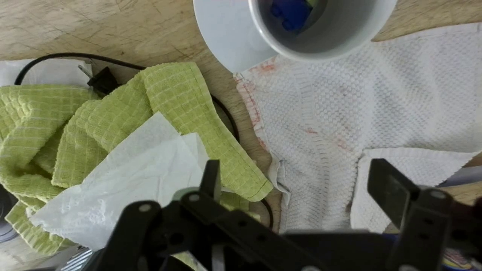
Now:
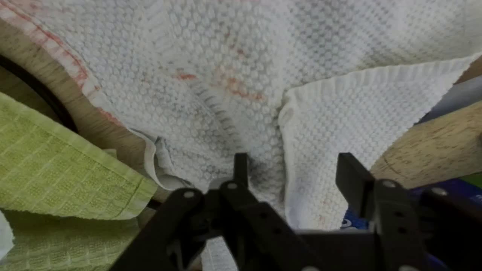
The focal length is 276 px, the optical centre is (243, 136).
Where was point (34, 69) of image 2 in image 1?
[233, 112]
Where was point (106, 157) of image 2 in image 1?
[253, 164]
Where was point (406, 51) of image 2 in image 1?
[434, 142]
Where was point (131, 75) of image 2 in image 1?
[280, 124]
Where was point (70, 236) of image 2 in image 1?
[223, 202]
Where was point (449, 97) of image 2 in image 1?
[460, 174]
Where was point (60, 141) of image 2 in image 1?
[235, 150]
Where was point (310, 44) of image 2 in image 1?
[379, 129]
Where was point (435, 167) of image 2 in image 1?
hidden
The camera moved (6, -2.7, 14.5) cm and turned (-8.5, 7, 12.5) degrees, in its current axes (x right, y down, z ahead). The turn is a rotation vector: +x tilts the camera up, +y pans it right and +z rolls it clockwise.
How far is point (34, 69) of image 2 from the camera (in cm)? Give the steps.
In image 1: (233, 112)
Lens distortion: small
Without the rotation = (233, 112) rotated by (8.5, -7, -12.5) degrees = (189, 76)
Disparity in x = 189 - 34 = 155 px
Pixels from centre = 189 - 243 = -54 px
Depth = (focal length * move right - pixels from centre * move ahead) / disparity = (276 * 6 - (-54) * 14.5) / 155 = (1656 - (-783)) / 155 = 2439 / 155 = 15.7 cm
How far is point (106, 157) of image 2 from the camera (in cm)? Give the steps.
In image 1: (253, 164)
Lens distortion: small
Without the rotation = (253, 164) rotated by (8.5, -7, -12.5) degrees = (221, 124)
Disparity in x = 221 - 106 = 115 px
Pixels from centre = 221 - 243 = -22 px
Depth = (focal length * move right - pixels from centre * move ahead) / disparity = (276 * 6 - (-22) * 14.5) / 115 = (1656 - (-319)) / 115 = 1975 / 115 = 17.2 cm
